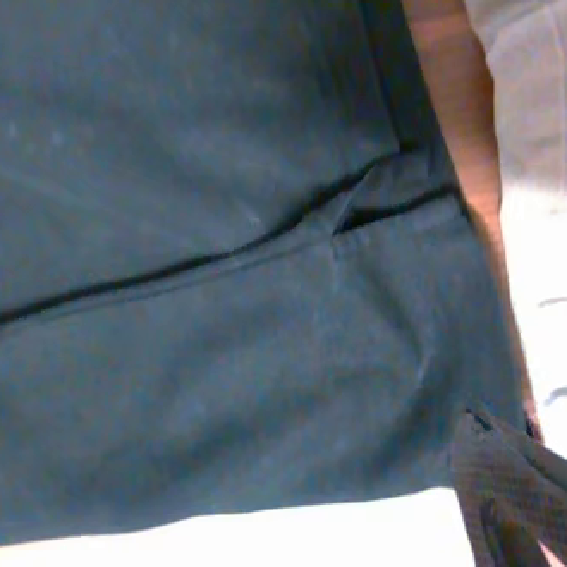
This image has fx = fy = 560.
Operator: what correction lines the end effector up with the black garment seen at [64, 174]? horizontal and vertical
Answer in a sentence.
Robot: You'd go 0.066 metres left and 0.003 metres up.
Operator: Along the approach direction, how far is the black garment seen at [64, 174] past the fingertips? Tell me briefly.
Robot: Something like 0.163 metres.
